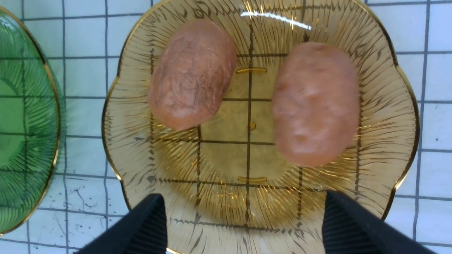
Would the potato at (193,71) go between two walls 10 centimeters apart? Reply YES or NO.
YES.

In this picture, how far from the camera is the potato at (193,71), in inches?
Estimated at 9.6 inches.

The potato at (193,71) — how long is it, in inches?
Looks like 3.6 inches.

